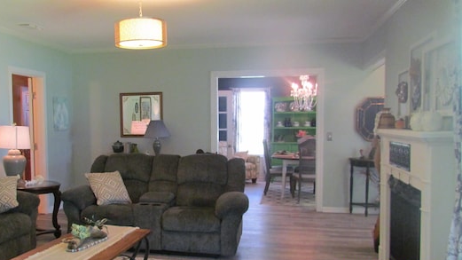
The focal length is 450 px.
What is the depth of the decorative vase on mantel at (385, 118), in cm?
413.7
